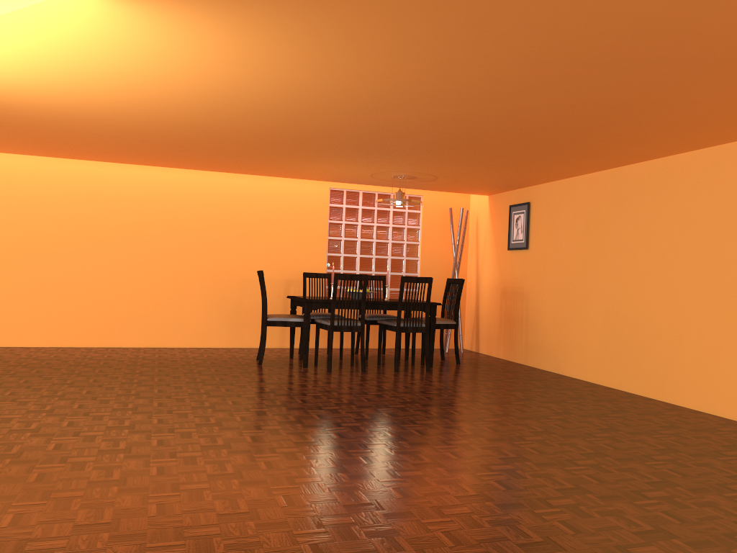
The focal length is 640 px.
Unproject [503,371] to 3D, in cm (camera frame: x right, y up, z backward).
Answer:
(119, -83, -562)

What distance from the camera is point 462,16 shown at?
225 centimetres

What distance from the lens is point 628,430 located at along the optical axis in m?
3.50

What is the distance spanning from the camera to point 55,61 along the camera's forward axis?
2939 millimetres

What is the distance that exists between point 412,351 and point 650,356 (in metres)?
2.03

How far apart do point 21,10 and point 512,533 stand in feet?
8.25

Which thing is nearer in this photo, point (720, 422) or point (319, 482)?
point (319, 482)

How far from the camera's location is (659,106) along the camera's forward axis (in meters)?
3.26

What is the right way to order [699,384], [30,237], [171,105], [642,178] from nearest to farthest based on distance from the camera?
1. [171,105]
2. [699,384]
3. [642,178]
4. [30,237]

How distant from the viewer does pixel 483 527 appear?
204 centimetres

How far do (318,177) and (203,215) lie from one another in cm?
126

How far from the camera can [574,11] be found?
2.18m

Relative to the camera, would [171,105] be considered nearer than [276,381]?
Yes

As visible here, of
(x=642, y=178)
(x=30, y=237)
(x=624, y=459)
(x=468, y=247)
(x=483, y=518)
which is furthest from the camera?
(x=468, y=247)

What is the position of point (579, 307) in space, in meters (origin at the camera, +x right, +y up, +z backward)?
(1.77, -0.26, -5.36)

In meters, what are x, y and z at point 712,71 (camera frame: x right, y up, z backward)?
(1.46, 0.87, -2.71)

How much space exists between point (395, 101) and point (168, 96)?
1.24 meters

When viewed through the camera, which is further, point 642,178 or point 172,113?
point 642,178

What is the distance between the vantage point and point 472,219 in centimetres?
727

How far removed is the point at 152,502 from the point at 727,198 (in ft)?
12.2

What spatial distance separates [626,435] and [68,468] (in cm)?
268

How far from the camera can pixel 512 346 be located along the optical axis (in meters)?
6.34

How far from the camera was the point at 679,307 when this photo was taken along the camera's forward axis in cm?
433
